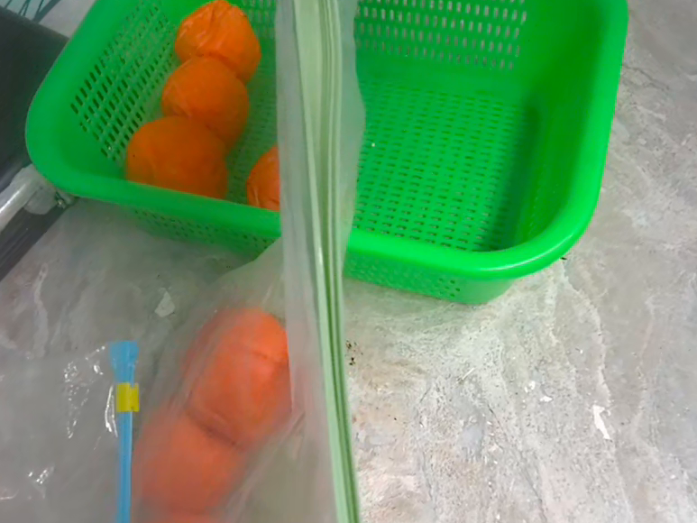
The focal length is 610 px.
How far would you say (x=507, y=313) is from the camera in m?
0.42

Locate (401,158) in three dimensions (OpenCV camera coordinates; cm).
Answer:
(4.2, -7.3, 49.4)

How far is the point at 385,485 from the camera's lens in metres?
0.37

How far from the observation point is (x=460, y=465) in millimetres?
369

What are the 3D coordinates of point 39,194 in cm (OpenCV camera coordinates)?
(-23.5, -4.4, 47.9)

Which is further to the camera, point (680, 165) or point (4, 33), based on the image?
point (4, 33)

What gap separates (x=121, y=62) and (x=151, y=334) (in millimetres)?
202

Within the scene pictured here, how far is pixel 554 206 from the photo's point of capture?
376 millimetres

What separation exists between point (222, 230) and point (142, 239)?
104 millimetres

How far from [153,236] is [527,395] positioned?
30.4cm

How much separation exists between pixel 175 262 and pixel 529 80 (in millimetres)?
307

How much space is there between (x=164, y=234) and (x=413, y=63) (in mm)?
244

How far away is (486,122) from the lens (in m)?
0.50

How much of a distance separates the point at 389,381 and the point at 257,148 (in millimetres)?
222

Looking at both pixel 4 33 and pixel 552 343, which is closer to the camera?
pixel 552 343

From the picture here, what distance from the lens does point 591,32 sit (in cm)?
43.2

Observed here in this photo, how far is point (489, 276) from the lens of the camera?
0.34 metres

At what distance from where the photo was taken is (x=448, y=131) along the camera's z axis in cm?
50.3

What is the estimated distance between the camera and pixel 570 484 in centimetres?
35.5

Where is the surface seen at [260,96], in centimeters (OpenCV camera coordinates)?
(-7.5, -12.7, 54.3)
